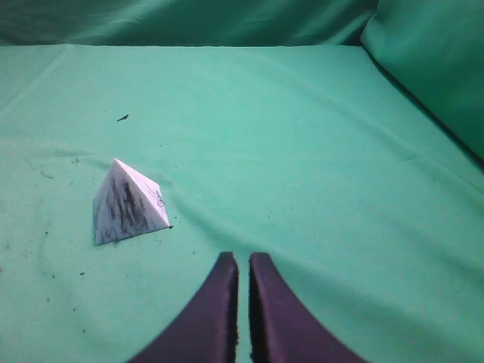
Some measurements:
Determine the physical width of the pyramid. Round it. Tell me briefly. 0.06 m or so.
